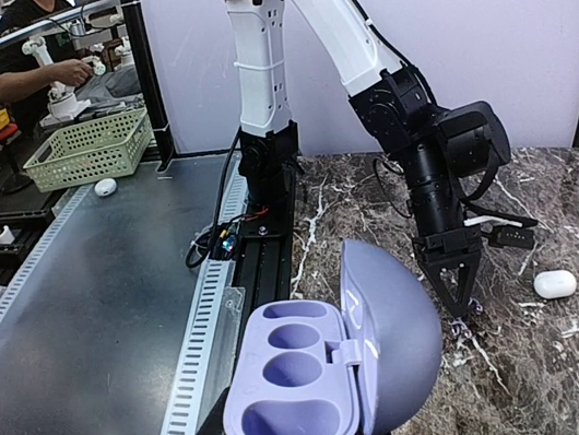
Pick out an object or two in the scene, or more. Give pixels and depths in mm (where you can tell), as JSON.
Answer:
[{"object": "green basket", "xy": [83, 147]}, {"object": "charging case", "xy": [329, 377], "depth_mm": 76}]

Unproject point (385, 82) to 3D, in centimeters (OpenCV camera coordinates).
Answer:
(9.7, -13.7, 35.5)

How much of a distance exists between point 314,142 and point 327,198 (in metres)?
0.195

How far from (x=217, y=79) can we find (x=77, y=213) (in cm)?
40.3

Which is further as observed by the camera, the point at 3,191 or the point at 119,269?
the point at 3,191

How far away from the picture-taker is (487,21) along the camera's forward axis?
0.611m

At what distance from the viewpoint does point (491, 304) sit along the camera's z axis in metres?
0.420

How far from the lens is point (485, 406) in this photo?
319 mm

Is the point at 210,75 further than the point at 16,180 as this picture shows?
No

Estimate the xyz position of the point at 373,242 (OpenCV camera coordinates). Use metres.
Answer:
(0.123, 0.036, 0.540)

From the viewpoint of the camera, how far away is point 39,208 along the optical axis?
72.3 centimetres

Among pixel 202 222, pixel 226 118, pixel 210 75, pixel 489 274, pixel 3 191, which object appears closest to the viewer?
pixel 489 274

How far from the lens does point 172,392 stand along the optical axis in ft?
1.220

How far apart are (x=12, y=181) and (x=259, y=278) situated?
125.35 inches

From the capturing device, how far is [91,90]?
4.281 ft

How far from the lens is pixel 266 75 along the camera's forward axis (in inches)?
18.25

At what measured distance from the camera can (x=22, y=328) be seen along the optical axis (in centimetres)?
45.2

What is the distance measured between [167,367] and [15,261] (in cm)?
41.6
